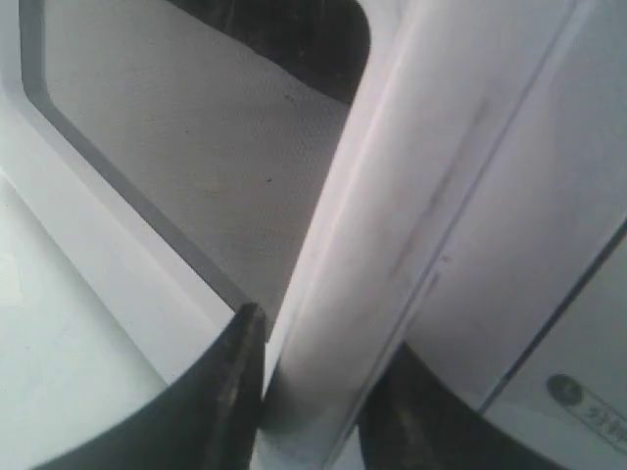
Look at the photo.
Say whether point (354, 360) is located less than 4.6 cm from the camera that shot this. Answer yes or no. No
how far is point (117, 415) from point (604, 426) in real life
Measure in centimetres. I'd say 20.0 cm.
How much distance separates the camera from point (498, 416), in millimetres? About 122 mm.
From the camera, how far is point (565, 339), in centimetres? The depth is 10.9 cm.
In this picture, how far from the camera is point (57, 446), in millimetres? Estimated at 220 mm.
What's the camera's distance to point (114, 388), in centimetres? Depth: 23.3 cm.
